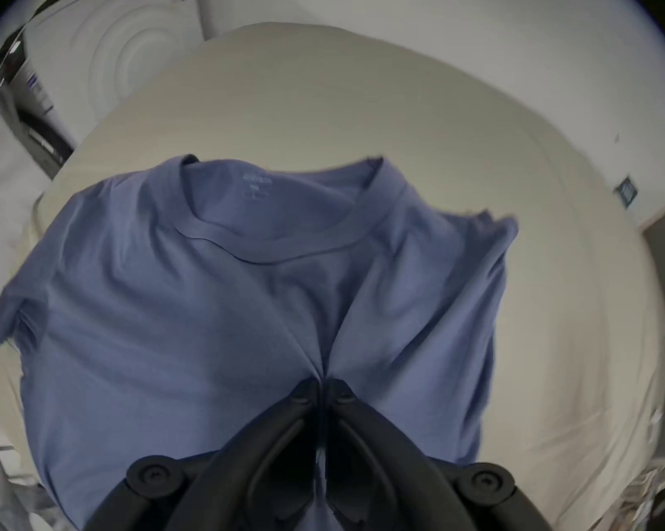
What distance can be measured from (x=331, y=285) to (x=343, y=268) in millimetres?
14

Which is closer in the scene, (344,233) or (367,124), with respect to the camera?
(344,233)

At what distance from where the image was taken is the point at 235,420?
0.108 meters

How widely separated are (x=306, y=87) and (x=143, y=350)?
0.331 metres

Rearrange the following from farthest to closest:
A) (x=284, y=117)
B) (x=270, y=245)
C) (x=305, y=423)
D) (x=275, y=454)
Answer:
(x=284, y=117), (x=270, y=245), (x=305, y=423), (x=275, y=454)

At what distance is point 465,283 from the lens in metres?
0.146

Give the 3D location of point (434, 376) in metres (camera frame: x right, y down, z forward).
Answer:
(0.065, 0.068, 0.127)

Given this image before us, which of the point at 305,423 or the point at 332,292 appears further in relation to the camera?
the point at 332,292

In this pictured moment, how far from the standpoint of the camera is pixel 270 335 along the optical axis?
4.82 inches

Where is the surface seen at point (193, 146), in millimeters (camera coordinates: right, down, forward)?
(-138, -123, 192)

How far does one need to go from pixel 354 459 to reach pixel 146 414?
0.141m

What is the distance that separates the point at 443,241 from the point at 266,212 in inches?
4.95

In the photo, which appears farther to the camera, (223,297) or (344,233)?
(344,233)

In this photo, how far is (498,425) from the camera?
125 millimetres

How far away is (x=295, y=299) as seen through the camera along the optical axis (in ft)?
0.439

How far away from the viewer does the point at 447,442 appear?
11.1cm

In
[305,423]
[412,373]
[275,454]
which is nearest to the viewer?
[275,454]

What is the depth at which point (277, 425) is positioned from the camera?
0.220ft

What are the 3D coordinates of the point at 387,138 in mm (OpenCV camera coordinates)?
(58, -133, 220)

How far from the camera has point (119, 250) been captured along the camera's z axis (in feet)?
0.423

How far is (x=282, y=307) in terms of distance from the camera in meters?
0.131

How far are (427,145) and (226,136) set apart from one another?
21.0 cm

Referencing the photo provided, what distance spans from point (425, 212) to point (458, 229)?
1.53 inches
